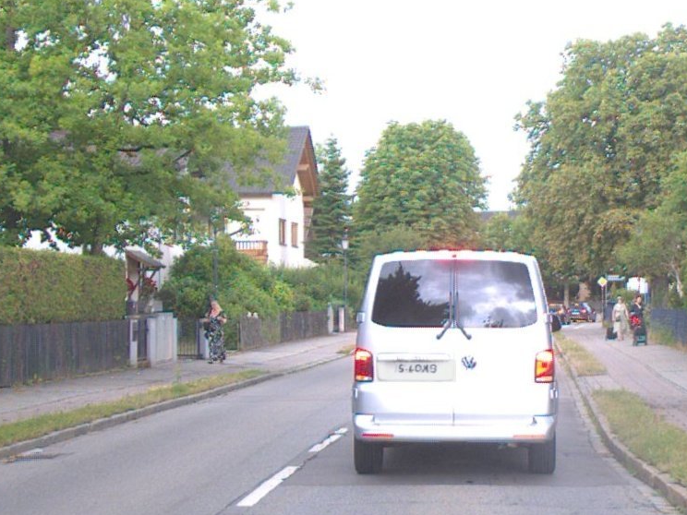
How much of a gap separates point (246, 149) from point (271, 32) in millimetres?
2522

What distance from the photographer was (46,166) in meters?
30.6

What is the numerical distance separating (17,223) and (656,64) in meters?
34.7

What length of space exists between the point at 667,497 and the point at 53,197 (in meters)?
19.3

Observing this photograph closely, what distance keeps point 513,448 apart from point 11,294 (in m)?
15.1

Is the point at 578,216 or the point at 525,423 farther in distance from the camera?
the point at 578,216

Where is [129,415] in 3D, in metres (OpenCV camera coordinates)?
(-2.96, 2.11, 21.01)

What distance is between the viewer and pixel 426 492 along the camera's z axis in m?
12.2

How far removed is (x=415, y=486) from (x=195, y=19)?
1851 cm

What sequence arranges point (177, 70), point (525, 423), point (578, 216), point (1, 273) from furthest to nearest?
point (578, 216) → point (177, 70) → point (1, 273) → point (525, 423)

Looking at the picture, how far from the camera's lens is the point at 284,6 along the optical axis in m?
32.8

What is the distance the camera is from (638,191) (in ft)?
209

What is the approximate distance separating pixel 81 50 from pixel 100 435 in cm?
1396

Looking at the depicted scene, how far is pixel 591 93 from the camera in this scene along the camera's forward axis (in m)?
61.4

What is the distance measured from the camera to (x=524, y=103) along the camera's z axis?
68058 millimetres

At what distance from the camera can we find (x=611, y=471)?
13.3 m

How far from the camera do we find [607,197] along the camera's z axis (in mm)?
65006

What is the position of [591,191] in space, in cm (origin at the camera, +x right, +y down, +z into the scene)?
(1025, -262, 6121)

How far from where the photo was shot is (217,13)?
103ft

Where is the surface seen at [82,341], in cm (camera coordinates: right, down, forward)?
(-517, 161, 3014)

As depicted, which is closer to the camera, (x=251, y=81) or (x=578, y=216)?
(x=251, y=81)

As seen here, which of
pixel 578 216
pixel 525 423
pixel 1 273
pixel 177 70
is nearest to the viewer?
pixel 525 423
